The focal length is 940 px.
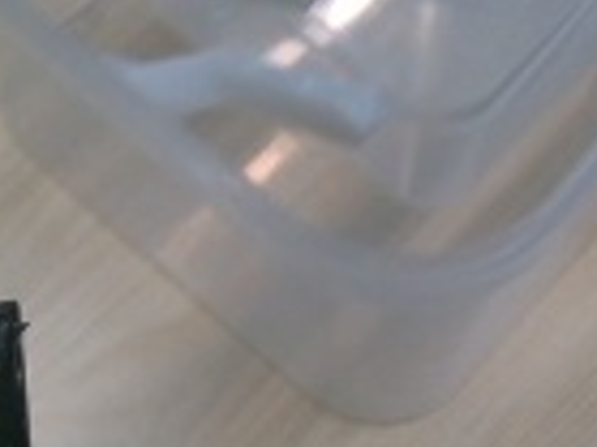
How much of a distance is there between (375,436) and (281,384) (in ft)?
0.097

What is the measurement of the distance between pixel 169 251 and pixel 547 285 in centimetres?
11.0

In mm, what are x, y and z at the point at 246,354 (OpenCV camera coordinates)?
(-15, 37, 260)

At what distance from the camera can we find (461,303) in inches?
6.98

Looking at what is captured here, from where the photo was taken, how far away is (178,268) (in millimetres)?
272

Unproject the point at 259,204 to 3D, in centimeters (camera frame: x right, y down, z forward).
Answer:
(-0.7, -0.3, 17.7)

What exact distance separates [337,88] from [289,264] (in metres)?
0.140

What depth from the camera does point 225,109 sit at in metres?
0.302

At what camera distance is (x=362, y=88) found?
30.4cm

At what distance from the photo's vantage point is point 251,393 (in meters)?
0.254

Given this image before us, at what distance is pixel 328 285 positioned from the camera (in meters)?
0.174

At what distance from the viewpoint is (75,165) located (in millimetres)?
292

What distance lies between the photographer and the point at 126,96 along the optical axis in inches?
7.33

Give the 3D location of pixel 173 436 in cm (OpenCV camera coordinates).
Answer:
(-3.4, 5.8, 24.8)

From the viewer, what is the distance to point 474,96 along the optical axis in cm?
30.1

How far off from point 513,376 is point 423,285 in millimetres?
93
